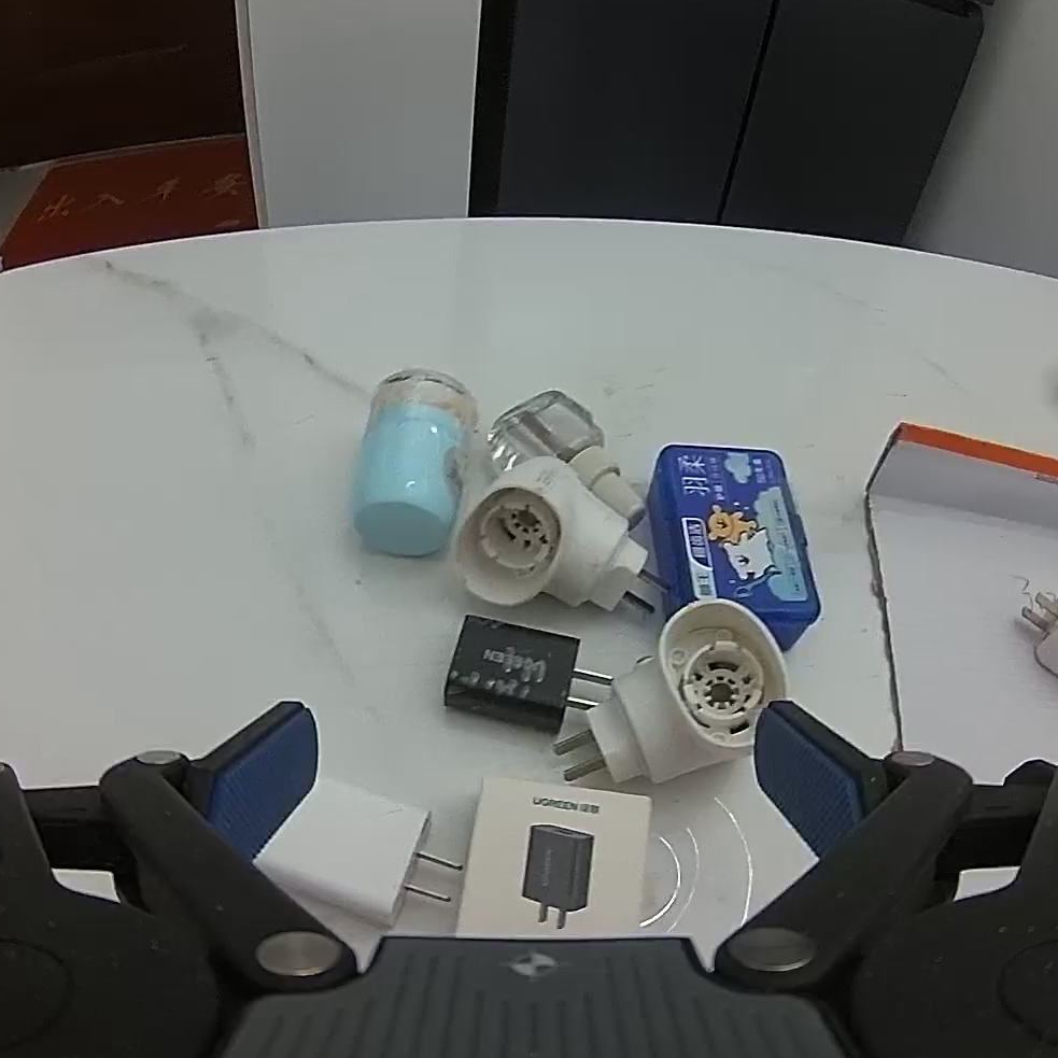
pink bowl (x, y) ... Not found
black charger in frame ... Y
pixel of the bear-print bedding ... No bear-print bedding in view
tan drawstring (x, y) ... Tan drawstring not found
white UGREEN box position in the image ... (x=560, y=855)
